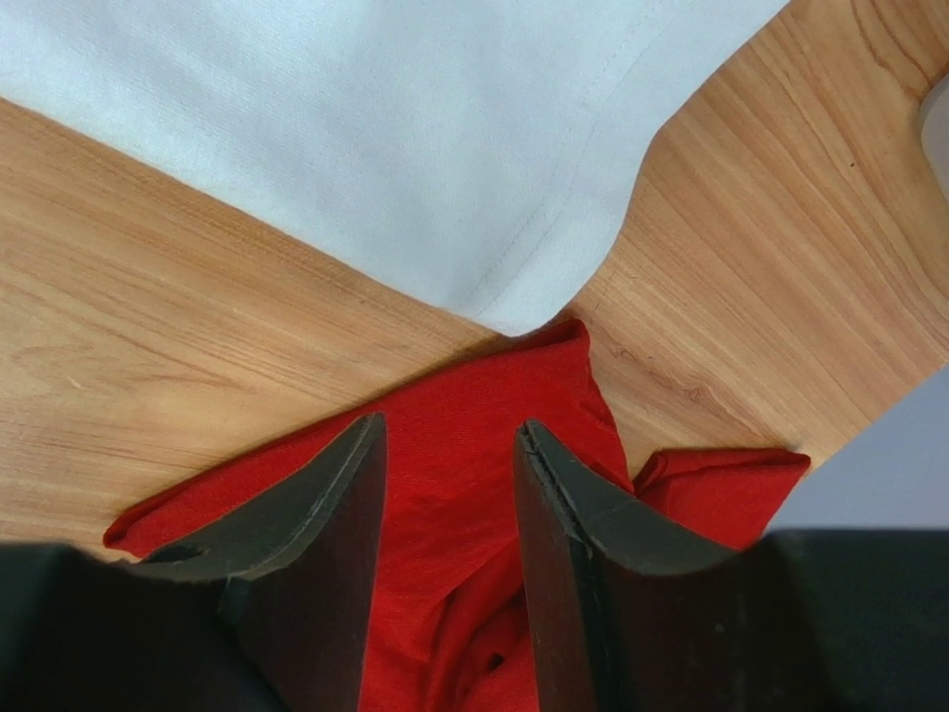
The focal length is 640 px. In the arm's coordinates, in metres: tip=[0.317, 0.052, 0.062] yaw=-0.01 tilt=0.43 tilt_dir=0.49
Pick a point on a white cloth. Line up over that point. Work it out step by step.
White cloth: pixel (425, 130)
Going straight down, the gripper lands at: (387, 316)
Gap right in the image ≈ 0.011 m
Gap up in the image ≈ 0.056 m
Image right, in the arm's axes = (cos(yaw), sin(yaw)) = (cos(-0.01), sin(-0.01)) = (1.000, -0.010)
Image up, in the arm's axes = (-sin(yaw), cos(yaw)) = (0.010, 1.000)
Move = gap right × image right + gap up × image up = 0.011 × (1.000, -0.010) + 0.056 × (0.010, 1.000) = (0.012, 0.056) m
Goal = tip + move = (0.317, 0.052) + (0.012, 0.056) = (0.329, 0.108) m
Length of the move = √(0.012² + 0.056²) = 0.057 m
Lined up before moving (within 0.02 m)? 0.057 ≥ 0.02, so no
